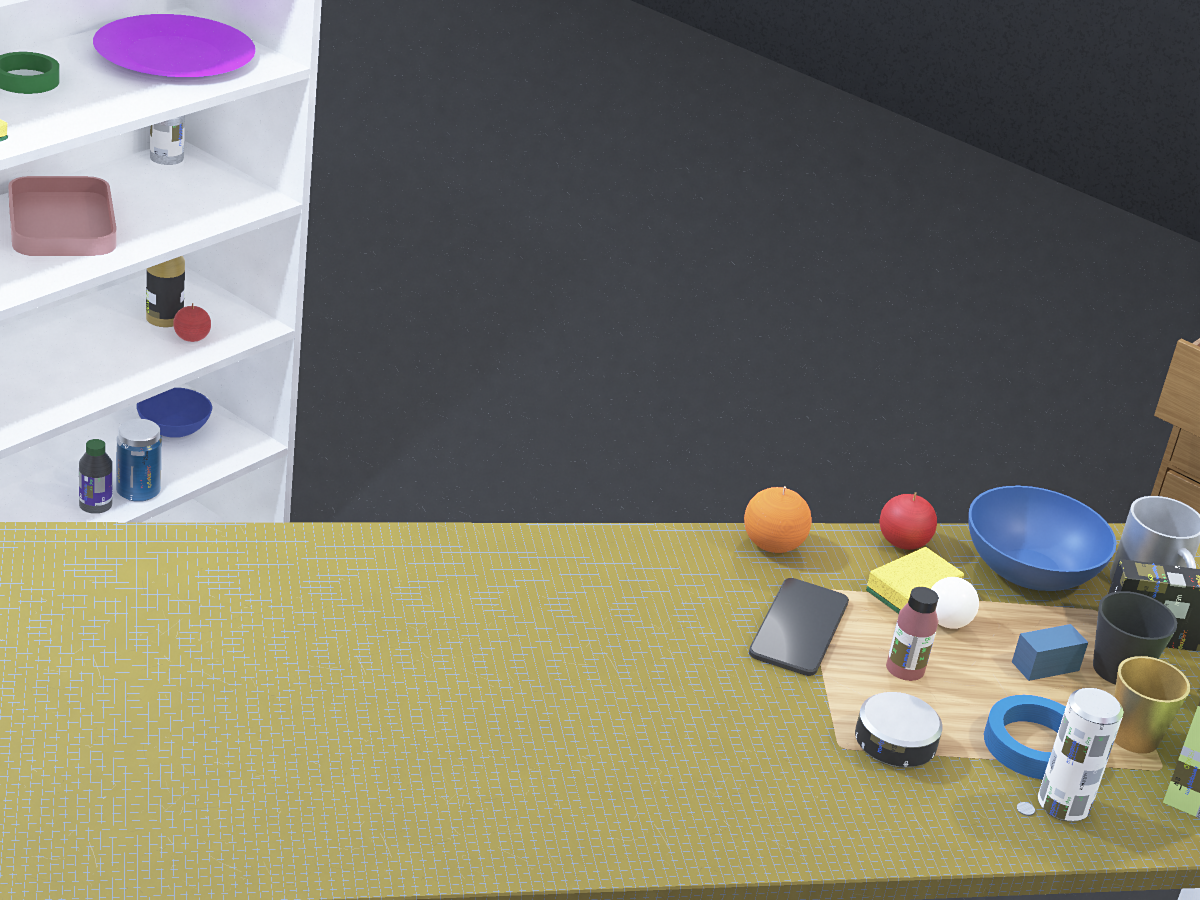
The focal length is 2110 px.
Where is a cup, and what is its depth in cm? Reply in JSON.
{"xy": [1147, 701], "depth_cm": 215.0}
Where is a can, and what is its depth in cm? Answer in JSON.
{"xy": [1080, 754], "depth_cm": 204.3}
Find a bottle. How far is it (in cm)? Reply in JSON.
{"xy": [914, 635], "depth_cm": 222.0}
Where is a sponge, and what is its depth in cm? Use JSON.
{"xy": [907, 576], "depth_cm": 236.6}
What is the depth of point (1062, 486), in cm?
426.9
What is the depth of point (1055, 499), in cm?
249.9
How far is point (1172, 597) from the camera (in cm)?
232.6
